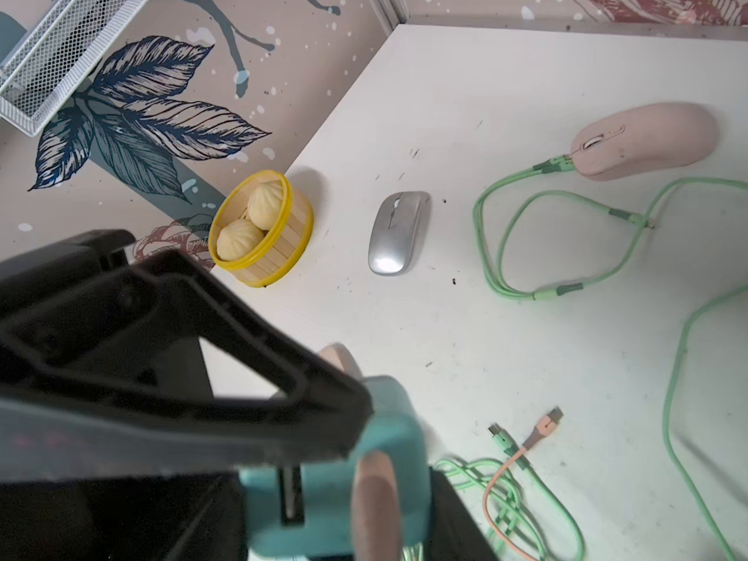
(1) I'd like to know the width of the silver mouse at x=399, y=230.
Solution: 5.9cm.
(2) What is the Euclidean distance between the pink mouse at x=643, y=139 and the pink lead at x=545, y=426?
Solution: 25.5cm.
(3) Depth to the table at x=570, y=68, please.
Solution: 47.8cm.
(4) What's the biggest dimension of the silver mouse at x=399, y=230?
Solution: 10.9cm.
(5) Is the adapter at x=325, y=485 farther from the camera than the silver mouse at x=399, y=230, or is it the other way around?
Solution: The silver mouse.
